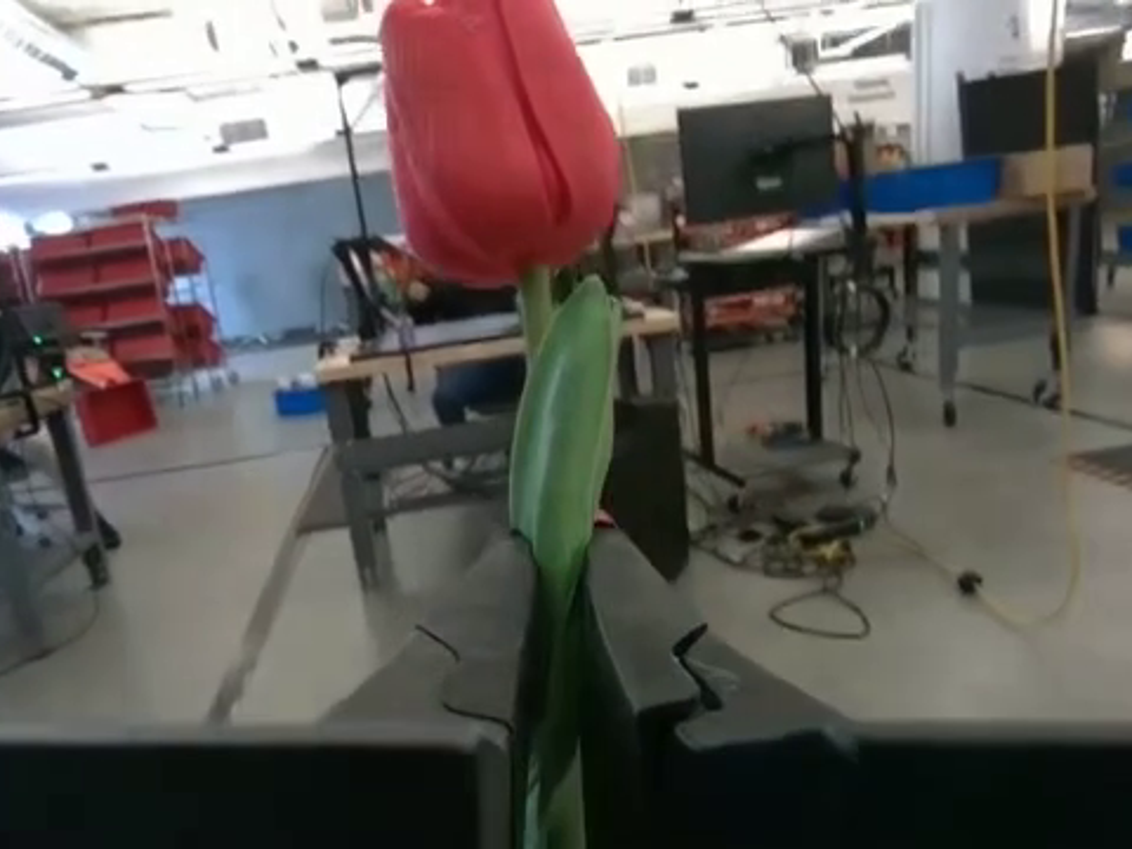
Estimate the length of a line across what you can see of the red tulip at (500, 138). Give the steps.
Real size ≈ 2.9 cm
Edge pixels: (390, 148), (611, 128)
Size in pixels = √((611 - 390)² + (148 - 128)²) = 222 px
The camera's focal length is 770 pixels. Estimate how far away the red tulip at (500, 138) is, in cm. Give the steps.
Distance = focal length × real size / size in pixels = 770 × 2.9 / 222 = 10.1 cm
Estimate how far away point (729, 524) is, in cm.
288.2
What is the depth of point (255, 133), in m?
5.55
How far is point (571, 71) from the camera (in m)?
0.10
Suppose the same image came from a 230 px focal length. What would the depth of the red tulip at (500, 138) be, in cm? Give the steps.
Distance = focal length × real size / size in pixels = 230 × 2.9 / 222 = 3.0 cm
